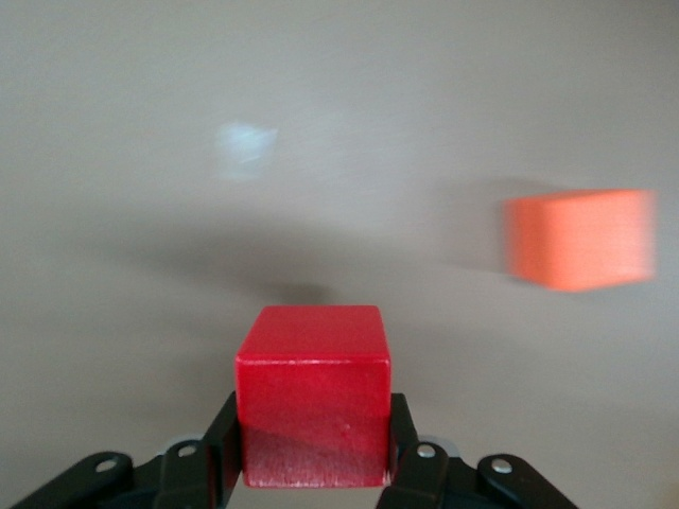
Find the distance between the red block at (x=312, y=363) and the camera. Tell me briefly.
The distance from the camera to the red block at (x=312, y=363) is 13.2cm.
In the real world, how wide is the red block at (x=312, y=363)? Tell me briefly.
The true width of the red block at (x=312, y=363) is 5.0cm.
